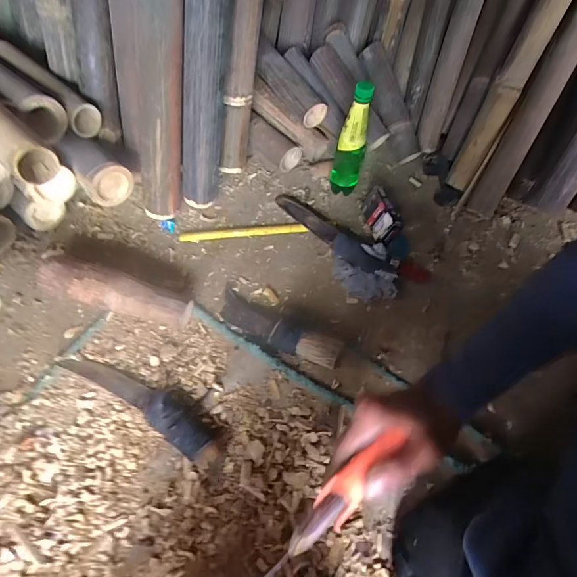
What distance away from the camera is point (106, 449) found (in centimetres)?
53.9

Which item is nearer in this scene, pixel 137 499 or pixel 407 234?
pixel 137 499

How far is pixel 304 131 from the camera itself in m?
0.790

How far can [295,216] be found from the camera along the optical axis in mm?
752

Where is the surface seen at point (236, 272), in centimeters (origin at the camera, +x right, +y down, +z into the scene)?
(-9.5, -2.9, 69.4)

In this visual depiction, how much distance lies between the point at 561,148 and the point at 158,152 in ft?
2.469

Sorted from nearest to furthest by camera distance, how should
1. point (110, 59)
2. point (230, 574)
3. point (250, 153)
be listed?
point (230, 574) → point (110, 59) → point (250, 153)

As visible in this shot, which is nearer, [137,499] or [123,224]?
[137,499]

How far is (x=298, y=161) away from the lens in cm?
80.7

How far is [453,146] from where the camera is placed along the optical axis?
0.819m

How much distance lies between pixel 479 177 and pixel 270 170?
42.3 cm

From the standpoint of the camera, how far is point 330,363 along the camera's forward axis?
1.869 feet

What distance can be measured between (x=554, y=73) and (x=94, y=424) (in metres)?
0.993

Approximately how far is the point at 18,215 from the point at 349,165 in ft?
2.041

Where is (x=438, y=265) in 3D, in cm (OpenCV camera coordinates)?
(27.7, -4.2, 71.2)

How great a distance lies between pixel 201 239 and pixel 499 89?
627 mm

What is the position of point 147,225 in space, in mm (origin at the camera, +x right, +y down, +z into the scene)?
(-270, -122, 736)

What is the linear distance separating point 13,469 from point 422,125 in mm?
983

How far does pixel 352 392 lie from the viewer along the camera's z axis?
0.593 meters

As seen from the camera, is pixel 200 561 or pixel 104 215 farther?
pixel 104 215

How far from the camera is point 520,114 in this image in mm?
743

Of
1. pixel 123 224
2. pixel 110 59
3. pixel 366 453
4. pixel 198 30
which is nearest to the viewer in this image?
pixel 366 453

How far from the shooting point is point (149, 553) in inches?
18.84
